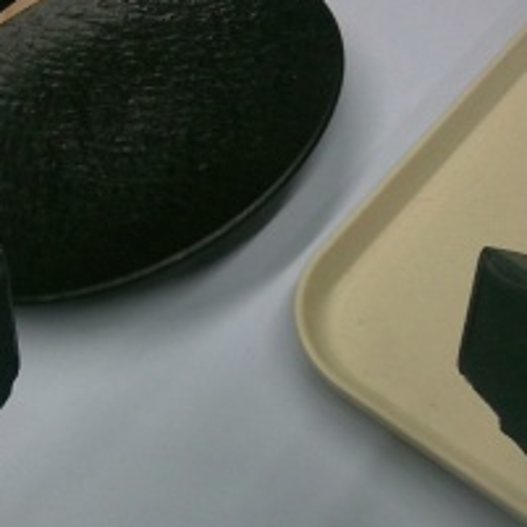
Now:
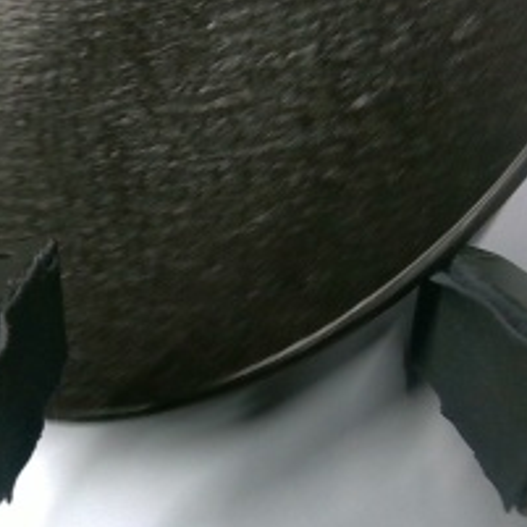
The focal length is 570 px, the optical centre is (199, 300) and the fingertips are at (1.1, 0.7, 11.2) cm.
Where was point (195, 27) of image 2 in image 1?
[120, 99]
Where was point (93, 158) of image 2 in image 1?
[37, 164]
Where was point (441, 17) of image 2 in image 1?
[249, 132]
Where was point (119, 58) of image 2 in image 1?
[67, 105]
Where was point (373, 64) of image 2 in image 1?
[213, 148]
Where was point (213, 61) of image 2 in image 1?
[127, 123]
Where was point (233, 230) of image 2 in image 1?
[119, 221]
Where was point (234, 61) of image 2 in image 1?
[139, 126]
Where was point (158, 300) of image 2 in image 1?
[67, 251]
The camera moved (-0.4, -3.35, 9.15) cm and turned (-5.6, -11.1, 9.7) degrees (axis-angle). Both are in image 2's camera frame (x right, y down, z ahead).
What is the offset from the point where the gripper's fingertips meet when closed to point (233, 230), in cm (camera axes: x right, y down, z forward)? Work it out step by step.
In image 1: (119, 221)
Lens distortion: small
With the camera's turn undone = (119, 221) rotated by (5.6, 11.1, -9.7) degrees = (212, 170)
Shift in y = 170 − 230 = -60 px
Pixels from centre = 170 − 300 = -130 px
Depth = (focal length × move down − pixels from centre × move ahead) ÷ shift = (570 × (-3.35) − (-130) × 9.15) ÷ (-60) = (-1909.5 − (-1189.5)) ÷ (-60) = -720 ÷ (-60) = 12.0 cm
Right of the camera = (x − centre x) × depth ÷ focal length = (233 − 199) × 12.0 ÷ 570 = 0.7 cm
Down from the camera = (y − centre y) × depth ÷ focal length = (230 − 300) × 12.0 ÷ 570 = -1.5 cm
From the fingertips = (right, down, depth) − fingertips = (0.7, -1.5, 12.0) − (1.1, 0.7, 11.2) = (-0.4, -2.2, 0.8) cm
Would the fingertips close on that exact spot? maybe
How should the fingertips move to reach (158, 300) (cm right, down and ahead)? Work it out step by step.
In image 1: (67, 251)
Lens distortion: small
With the camera's turn undone = (67, 251) rotated by (5.6, 11.1, -9.7) degrees = (168, 210)
Shift in y = 210 − 300 = -90 px
Pixels from centre = 210 − 300 = -90 px
Depth = (focal length × move down − pixels from centre × move ahead) ÷ shift = (570 × (-3.35) − (-90) × 9.15) ÷ (-90) = (-1909.5 − (-823.5)) ÷ (-90) = -1086 ÷ (-90) = 12.1 cm
Right of the camera = (x − centre x) × depth ÷ focal length = (158 − 199) × 12.1 ÷ 570 = -0.9 cm
Down from the camera = (y − centre y) × depth ÷ focal length = (300 − 300) × 12.1 ÷ 570 = 0.0 cm
From the fingertips = (right, down, depth) − fingertips = (-0.9, 0.0, 12.1) − (1.1, 0.7, 11.2) = (-2.0, -0.7, 0.9) cm
Would the fingertips close on that exact spot? maybe
